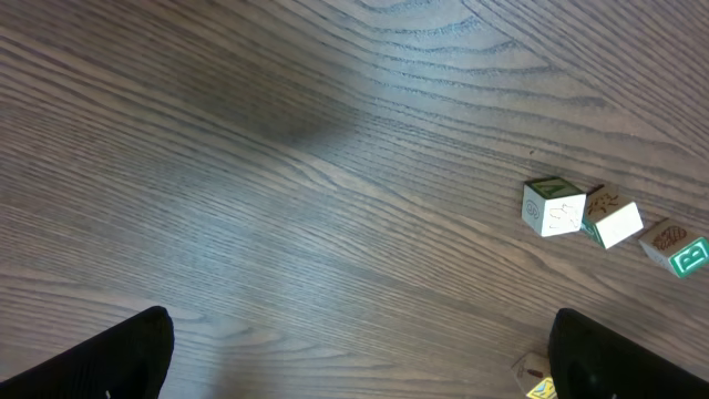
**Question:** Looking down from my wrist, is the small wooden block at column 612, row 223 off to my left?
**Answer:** Nope

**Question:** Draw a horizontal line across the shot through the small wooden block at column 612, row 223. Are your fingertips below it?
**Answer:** Yep

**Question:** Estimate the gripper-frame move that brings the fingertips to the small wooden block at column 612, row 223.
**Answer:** Right 18.7 cm; down 5.7 cm; forward 15.6 cm

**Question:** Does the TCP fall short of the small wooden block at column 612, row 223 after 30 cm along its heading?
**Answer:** Nope

